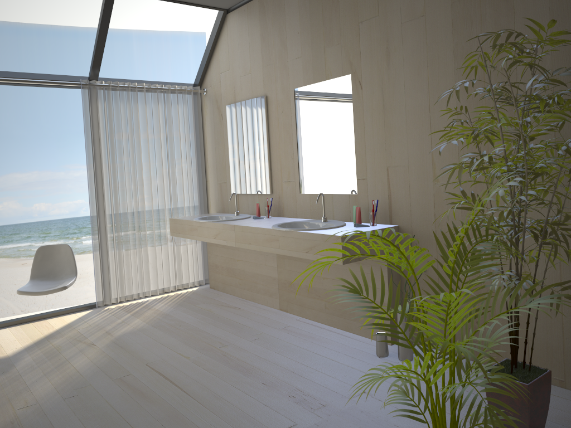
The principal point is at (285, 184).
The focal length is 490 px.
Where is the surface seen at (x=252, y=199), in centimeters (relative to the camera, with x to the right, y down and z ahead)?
(-31, 14, 463)

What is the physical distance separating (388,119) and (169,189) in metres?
2.52

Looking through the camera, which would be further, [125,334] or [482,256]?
[125,334]

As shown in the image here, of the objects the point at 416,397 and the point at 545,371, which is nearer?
the point at 545,371

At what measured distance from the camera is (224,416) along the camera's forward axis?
7.93 ft

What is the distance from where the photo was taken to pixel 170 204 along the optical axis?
4937 millimetres

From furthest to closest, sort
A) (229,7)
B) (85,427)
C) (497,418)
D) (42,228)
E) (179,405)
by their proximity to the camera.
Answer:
(42,228), (229,7), (179,405), (85,427), (497,418)

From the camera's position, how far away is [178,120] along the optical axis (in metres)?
5.00

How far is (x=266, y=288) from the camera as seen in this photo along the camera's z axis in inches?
170

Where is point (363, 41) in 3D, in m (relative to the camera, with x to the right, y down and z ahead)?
(0.54, -0.99, 3.42)

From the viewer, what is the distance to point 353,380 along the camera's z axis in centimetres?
273

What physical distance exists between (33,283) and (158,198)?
1.35 m

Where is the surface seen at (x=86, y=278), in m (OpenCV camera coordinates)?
(-5.66, 2.68, 14.06)

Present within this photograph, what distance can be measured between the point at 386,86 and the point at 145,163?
2.59 meters

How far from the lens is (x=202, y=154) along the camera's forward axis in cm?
516

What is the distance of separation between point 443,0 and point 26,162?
517 inches

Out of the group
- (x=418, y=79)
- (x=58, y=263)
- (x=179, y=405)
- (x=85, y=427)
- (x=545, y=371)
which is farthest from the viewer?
(x=58, y=263)

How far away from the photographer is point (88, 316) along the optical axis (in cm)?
434

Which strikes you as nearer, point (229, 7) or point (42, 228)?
point (229, 7)

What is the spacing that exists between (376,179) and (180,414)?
6.25ft

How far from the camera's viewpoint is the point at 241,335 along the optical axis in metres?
3.60

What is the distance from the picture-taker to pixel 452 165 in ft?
6.87

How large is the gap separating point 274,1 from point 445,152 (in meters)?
2.11
